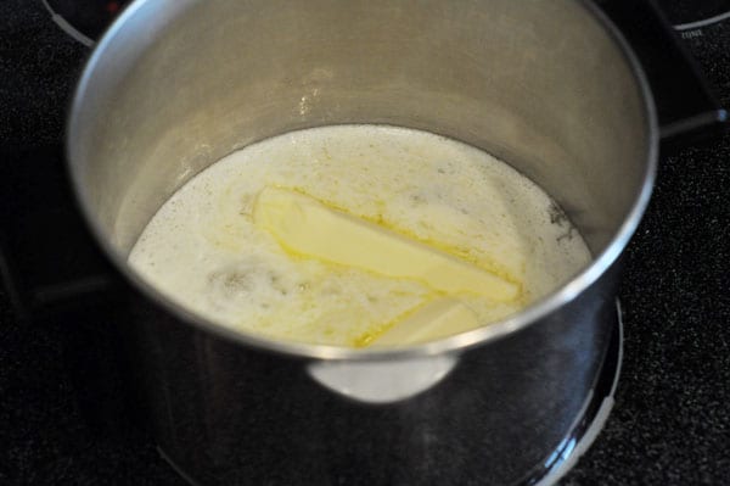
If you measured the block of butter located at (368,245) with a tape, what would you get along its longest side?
I'd say 0.108 meters.
